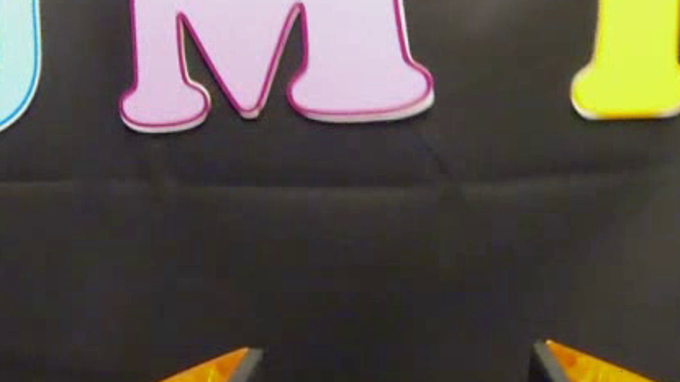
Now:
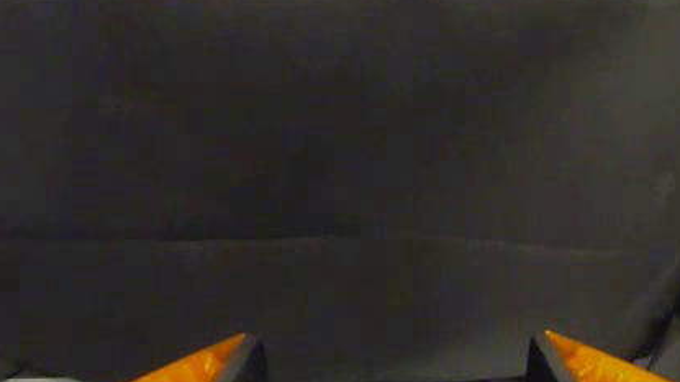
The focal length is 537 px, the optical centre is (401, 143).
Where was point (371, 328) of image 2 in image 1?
out of view
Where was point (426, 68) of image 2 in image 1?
[469, 249]
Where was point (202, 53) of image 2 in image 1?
[275, 240]
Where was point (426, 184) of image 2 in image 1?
[475, 348]
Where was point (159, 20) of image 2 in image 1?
[237, 211]
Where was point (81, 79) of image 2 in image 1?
[167, 256]
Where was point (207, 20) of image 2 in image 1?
[278, 213]
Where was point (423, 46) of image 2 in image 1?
[465, 232]
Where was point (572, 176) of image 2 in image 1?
[608, 331]
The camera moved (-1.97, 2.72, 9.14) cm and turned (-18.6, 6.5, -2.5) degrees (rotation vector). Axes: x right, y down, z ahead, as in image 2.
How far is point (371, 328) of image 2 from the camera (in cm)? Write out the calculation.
Same point in image 1: out of view, so can't triangulate
Estimated depth ≈ 72.5 cm
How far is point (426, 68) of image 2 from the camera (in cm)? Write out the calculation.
Same point in image 1: (469, 249)
Lens distortion: too large to triangulate
Estimated depth ≈ 53.3 cm
